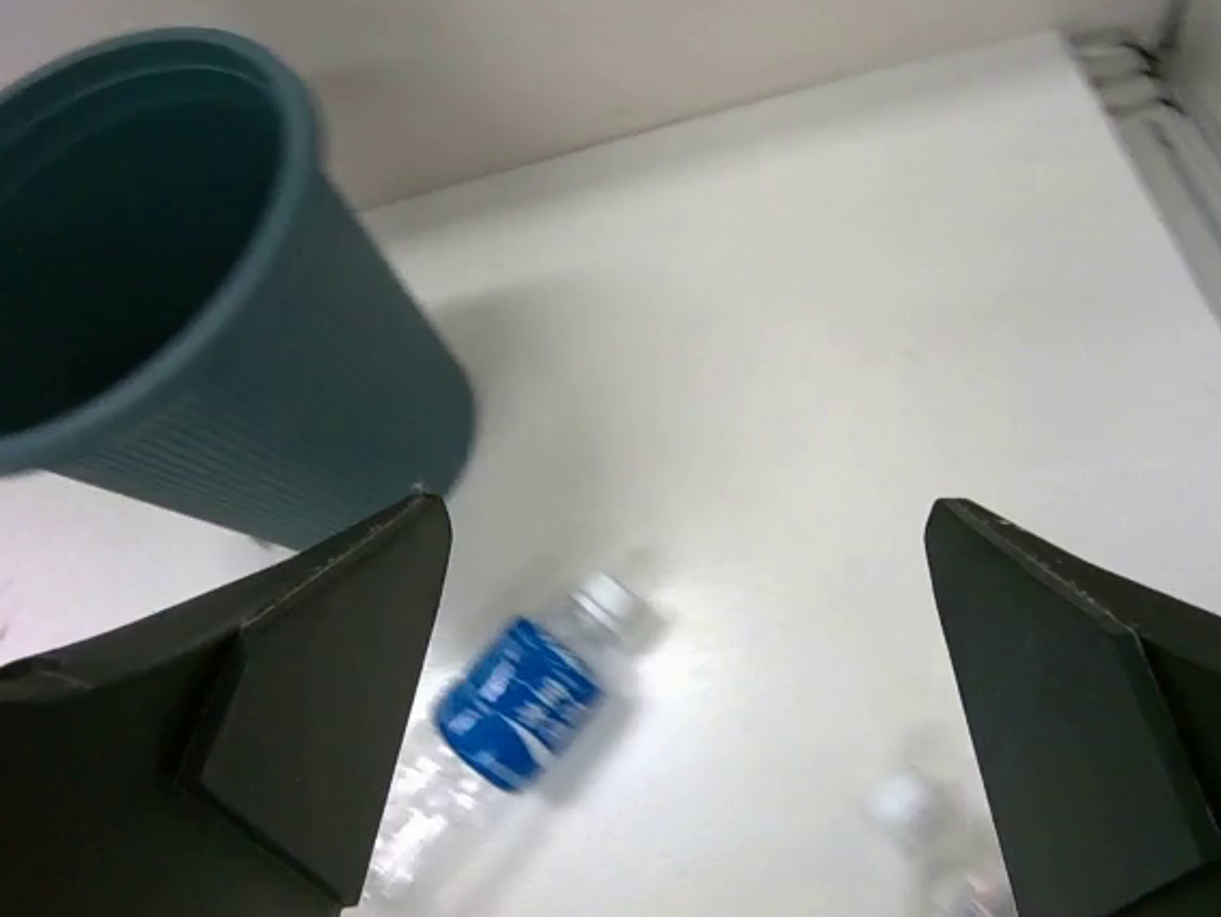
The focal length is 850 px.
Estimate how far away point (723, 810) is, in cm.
43.1
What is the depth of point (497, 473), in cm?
54.4
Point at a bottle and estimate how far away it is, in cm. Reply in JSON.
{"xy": [510, 717], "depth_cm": 41.3}
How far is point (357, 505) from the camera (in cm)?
48.1
